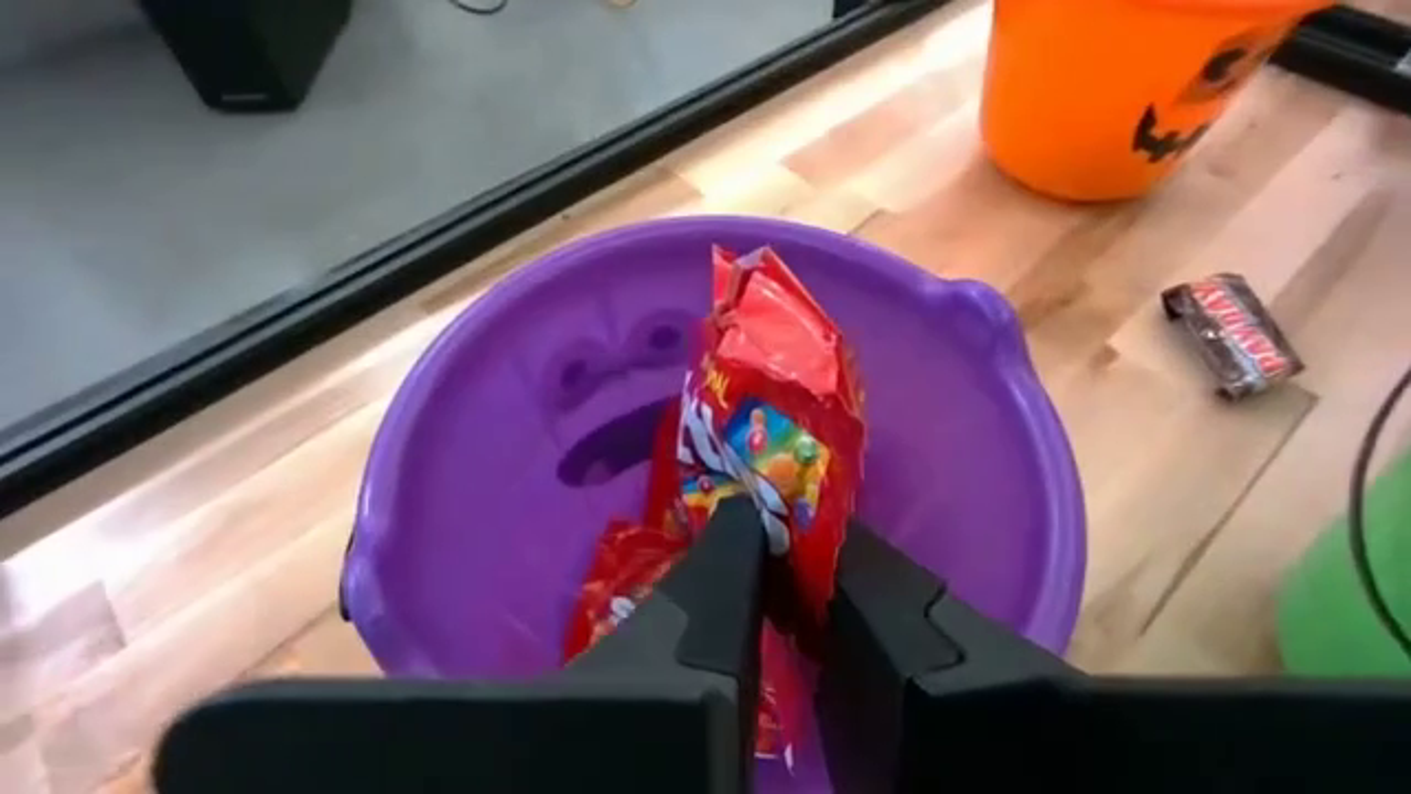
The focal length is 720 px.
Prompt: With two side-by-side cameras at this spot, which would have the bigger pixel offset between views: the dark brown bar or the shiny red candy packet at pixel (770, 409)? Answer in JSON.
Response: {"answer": "the shiny red candy packet"}

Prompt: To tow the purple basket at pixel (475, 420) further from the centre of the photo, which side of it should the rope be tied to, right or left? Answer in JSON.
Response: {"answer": "left"}

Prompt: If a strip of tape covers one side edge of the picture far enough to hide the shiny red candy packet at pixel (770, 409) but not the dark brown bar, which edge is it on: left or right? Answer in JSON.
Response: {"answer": "left"}

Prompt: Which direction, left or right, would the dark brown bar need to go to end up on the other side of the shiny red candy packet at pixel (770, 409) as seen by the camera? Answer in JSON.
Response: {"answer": "left"}

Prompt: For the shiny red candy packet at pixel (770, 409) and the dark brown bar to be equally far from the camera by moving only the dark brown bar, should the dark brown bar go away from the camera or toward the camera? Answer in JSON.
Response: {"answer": "toward the camera"}

